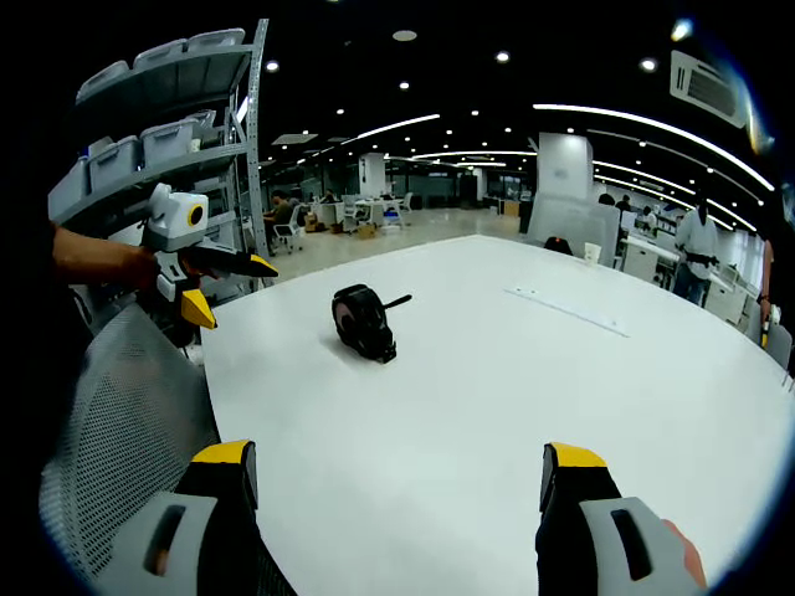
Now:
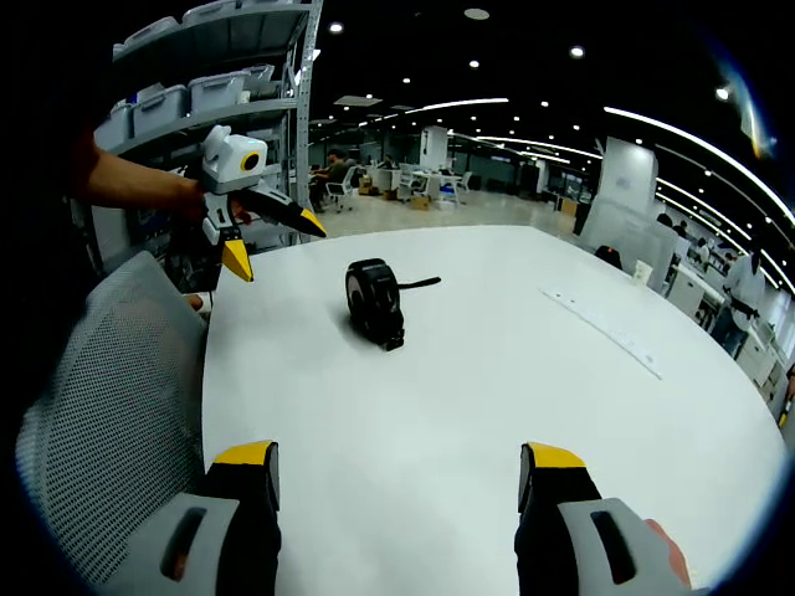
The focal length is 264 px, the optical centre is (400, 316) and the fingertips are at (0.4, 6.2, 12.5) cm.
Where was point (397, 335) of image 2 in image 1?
[390, 348]
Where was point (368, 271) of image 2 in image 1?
[354, 296]
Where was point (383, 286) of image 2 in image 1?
[371, 307]
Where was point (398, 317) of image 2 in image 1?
[387, 332]
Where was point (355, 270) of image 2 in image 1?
[342, 297]
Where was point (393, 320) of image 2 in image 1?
[383, 336]
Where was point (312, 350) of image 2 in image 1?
[315, 375]
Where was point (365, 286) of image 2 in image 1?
[355, 309]
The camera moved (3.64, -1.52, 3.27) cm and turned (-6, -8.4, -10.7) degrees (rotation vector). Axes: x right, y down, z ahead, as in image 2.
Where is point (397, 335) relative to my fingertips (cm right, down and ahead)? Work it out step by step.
In image 1: (390, 348)
Lens distortion: small
Corrected for the turn = (390, 348) rotated by (6, 8.4, 10.7) degrees = (425, 322)
Parallax in x = 425 - 397 = 28 px
Pixels from centre = 425 - 400 = 25 px
Depth = (focal length × move right - pixels from centre × move ahead) / parallax = (264 × 3.64 - 25 × 3.27) / 28 = (960.96 - 81.75) / 28 = 879.21 / 28 = 31.4 cm
Right of the camera = (x - centre x) × depth / focal length = (397 - 400) × 31.4 / 264 = -0.4 cm
Down from the camera = (y - centre y) × depth / focal length = (335 - 316) × 31.4 / 264 = 2.3 cm
From the fingertips = (right, down, depth) - fingertips = (-0.4, 2.3, 31.4) - (0.4, 6.2, 12.5) = (-0.8, -3.9, 18.9) cm
If I closed now, would that point be between the fingertips? no
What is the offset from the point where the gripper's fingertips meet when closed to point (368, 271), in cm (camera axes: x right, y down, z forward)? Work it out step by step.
In image 1: (354, 296)
Lens distortion: small
Corrected for the turn = (354, 296) rotated by (6, 8.4, 10.7) degrees = (400, 264)
Parallax in x = 400 - 368 = 32 px
Pixels from centre = 400 - 400 = 0 px
Depth = (focal length × move right - pixels from centre × move ahead) / parallax = (264 × 3.64 - 0 × 3.27) / 32 = (960.96 - 0) / 32 = 960.96 / 32 = 30.0 cm
Right of the camera = (x - centre x) × depth / focal length = (368 - 400) × 30.0 / 264 = -3.6 cm
Down from the camera = (y - centre y) × depth / focal length = (271 - 316) × 30.0 / 264 = -5.1 cm
From the fingertips = (right, down, depth) - fingertips = (-3.6, -5.1, 30.0) - (0.4, 6.2, 12.5) = (-4.0, -11.3, 17.5) cm
If I closed now, would that point be between the fingertips? no
